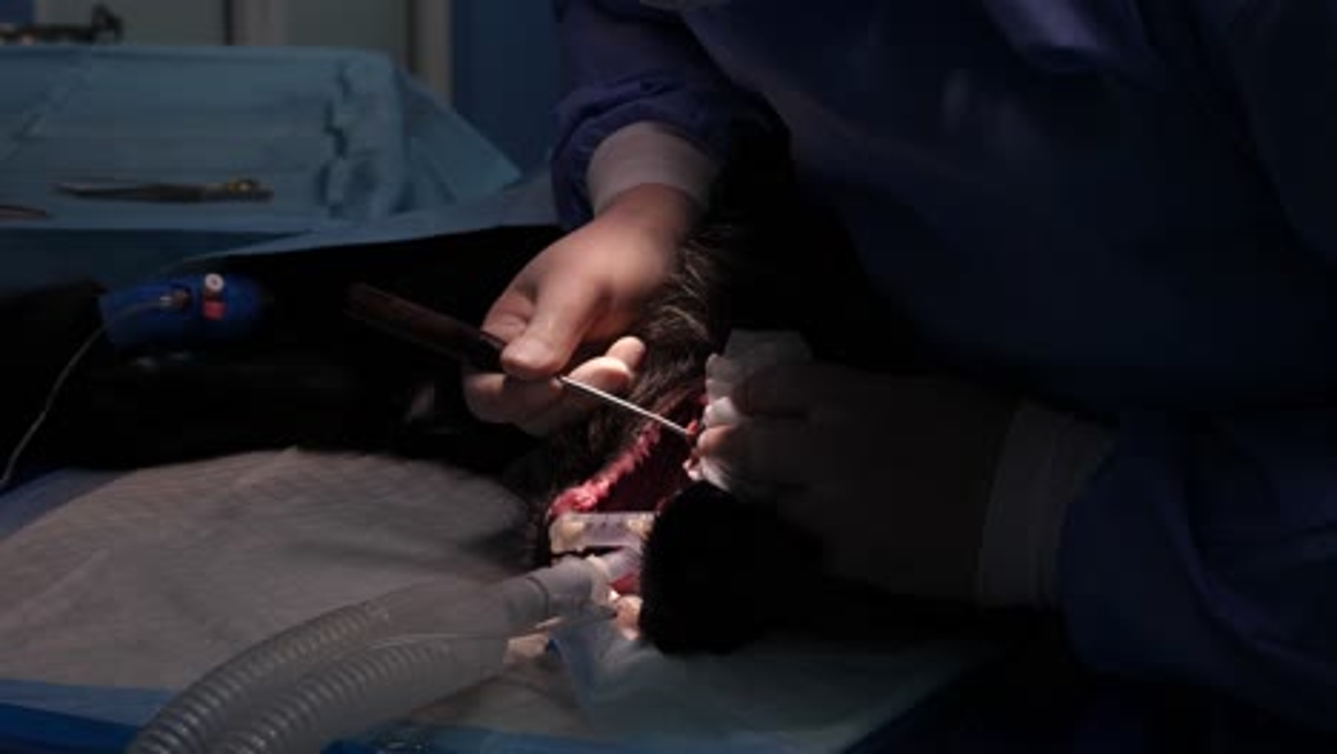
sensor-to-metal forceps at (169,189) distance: 1.66 m
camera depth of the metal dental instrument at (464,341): 1.05 m
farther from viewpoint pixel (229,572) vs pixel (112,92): pixel (112,92)
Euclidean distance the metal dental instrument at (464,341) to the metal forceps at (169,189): 0.68 m
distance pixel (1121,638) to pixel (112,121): 1.21 m
